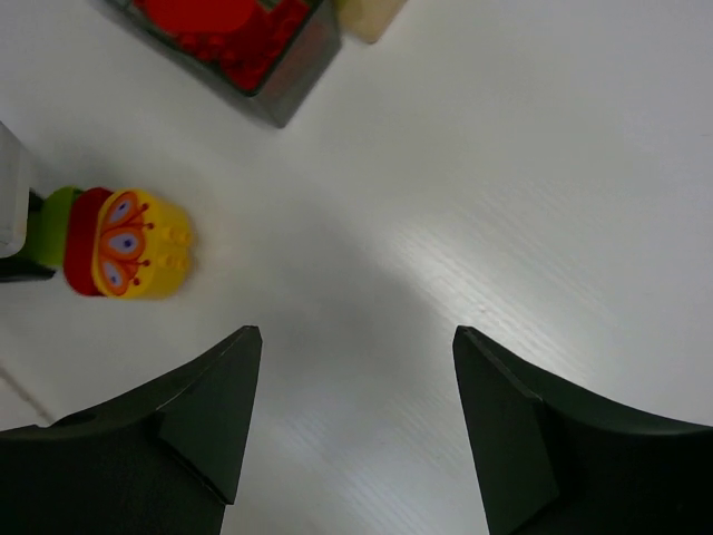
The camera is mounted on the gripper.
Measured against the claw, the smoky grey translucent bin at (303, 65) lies left.
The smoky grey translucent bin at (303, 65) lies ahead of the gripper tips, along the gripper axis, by 18.3 centimeters.
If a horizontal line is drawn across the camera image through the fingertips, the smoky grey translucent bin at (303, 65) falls above it.
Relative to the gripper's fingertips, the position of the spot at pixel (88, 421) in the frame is lower.
